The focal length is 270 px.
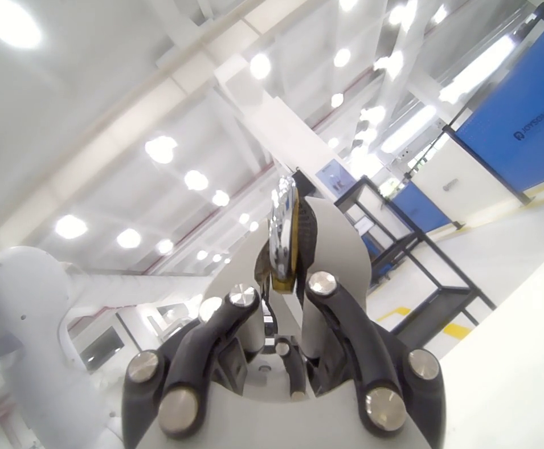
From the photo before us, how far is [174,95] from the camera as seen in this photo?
2.840m

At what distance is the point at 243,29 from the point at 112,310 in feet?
14.958

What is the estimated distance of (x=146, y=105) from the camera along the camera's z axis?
2.871 metres

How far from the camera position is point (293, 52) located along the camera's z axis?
3631 millimetres

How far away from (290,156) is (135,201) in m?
2.381

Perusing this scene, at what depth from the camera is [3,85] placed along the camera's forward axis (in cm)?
222.4

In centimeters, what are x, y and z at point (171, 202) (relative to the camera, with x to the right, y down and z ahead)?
(-161.3, -36.4, 452.9)

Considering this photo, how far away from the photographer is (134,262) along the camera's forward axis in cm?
505.1

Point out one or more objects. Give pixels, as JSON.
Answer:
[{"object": "lock", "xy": [281, 236]}]

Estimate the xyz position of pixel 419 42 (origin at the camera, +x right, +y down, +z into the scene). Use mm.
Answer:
(2479, -3079, 4275)

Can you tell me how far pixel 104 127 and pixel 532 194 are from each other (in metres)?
4.380

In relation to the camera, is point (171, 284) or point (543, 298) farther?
point (171, 284)

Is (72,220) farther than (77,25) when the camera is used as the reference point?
Yes

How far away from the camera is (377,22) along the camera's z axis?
4104 millimetres

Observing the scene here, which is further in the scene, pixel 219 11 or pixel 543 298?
pixel 219 11

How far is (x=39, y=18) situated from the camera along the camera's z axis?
6.705 ft

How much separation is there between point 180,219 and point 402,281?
3.772 m

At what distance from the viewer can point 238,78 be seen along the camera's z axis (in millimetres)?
2842
